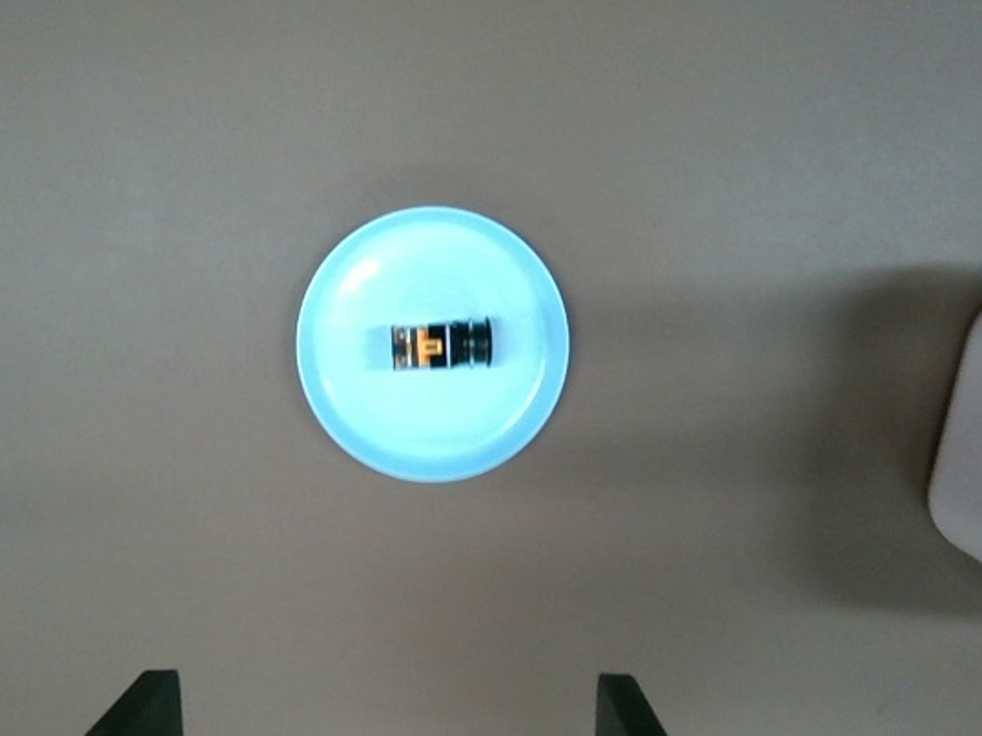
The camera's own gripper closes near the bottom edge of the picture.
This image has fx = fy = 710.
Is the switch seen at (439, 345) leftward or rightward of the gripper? Right.
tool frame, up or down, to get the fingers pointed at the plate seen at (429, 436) Up.
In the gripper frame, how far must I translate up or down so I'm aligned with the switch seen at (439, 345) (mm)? 101 millimeters up.
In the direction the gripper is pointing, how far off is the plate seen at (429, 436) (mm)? About 347 millimeters.
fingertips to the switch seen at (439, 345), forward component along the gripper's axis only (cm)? About 30.6 centimeters.
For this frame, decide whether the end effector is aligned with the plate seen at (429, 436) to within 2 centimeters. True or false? False.
